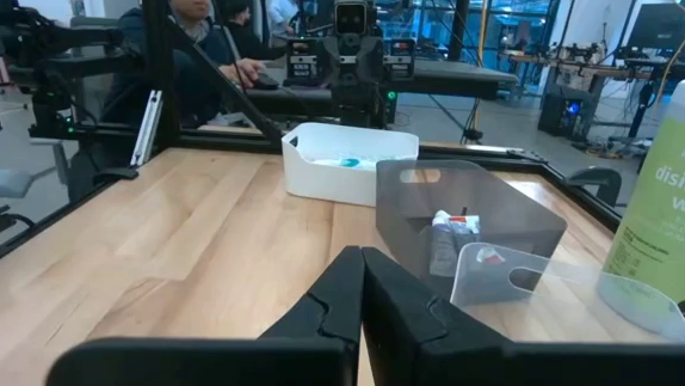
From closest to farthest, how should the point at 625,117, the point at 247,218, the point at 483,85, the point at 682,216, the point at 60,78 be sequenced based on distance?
the point at 682,216
the point at 247,218
the point at 60,78
the point at 483,85
the point at 625,117

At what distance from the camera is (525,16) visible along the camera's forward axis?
4.75 metres

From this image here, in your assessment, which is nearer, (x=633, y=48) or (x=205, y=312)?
(x=205, y=312)

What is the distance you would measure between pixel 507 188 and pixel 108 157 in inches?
28.93

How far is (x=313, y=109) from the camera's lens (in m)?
1.03

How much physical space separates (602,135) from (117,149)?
5.26 meters

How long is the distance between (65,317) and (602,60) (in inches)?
215.83

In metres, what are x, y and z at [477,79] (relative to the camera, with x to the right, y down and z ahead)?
(0.360, -0.303, 1.047)

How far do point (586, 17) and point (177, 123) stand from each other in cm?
544.5

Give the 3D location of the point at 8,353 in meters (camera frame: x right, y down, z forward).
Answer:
(-0.248, 0.119, 0.277)

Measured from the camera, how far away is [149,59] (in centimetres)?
67.4

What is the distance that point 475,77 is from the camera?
1.05 meters

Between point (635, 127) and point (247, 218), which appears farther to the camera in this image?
point (635, 127)

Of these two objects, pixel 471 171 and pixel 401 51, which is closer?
pixel 471 171

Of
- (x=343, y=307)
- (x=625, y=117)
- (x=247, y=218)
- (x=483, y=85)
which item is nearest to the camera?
(x=343, y=307)

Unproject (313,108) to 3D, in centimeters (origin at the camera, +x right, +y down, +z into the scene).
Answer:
(-7.9, -22.5, 103.0)

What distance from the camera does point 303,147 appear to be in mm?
650

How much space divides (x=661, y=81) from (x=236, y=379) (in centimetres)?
497.6

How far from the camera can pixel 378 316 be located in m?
0.08

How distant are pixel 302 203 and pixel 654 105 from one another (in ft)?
17.12

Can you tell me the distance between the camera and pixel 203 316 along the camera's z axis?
1.080ft

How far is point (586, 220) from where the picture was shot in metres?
0.58

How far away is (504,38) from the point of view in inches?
192.35
